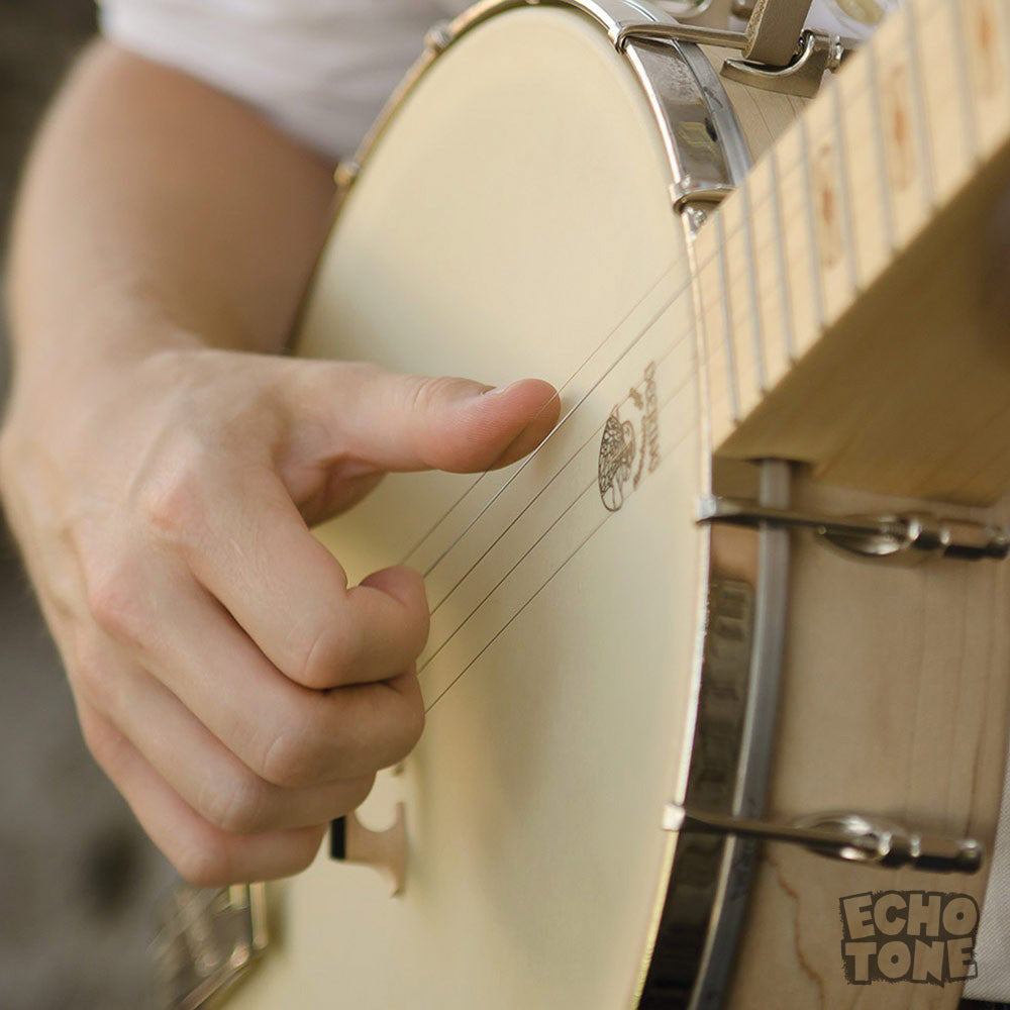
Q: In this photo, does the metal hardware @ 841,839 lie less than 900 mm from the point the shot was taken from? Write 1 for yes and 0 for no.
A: 1
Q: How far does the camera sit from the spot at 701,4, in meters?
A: Maybe 0.616 m.
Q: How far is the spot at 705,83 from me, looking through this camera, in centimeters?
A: Close to 54.4 cm.
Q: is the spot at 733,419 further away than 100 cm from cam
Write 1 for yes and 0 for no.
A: 0
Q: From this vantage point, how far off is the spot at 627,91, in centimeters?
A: Looks like 55.5 cm.
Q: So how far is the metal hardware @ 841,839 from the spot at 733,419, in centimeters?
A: roughly 11.4 cm
